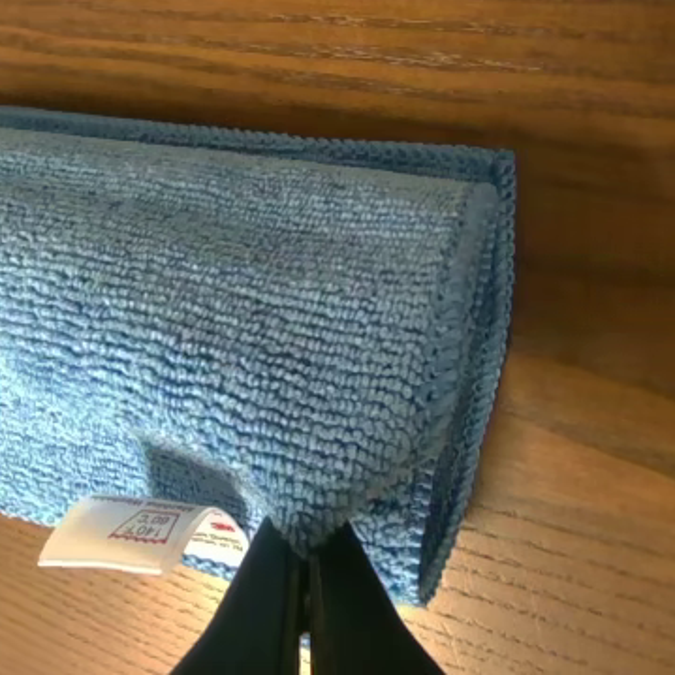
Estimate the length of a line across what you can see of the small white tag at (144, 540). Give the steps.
Real size ≈ 1.4 cm
Opposite edges: (142, 573), (147, 500)
Size in the image = sqrt((147 - 142)^2 + (573 - 500)^2) = 73 px
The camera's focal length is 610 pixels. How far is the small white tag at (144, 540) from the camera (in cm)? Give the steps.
Depth = focal length * real size / size in the image = 610 * 1.4 / 73 = 11.7 cm
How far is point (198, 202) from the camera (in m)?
0.121
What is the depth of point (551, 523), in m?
0.133
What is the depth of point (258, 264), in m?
0.106
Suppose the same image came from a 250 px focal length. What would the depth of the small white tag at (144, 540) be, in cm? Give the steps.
Depth = focal length * real size / size in the image = 250 * 1.4 / 73 = 4.8 cm
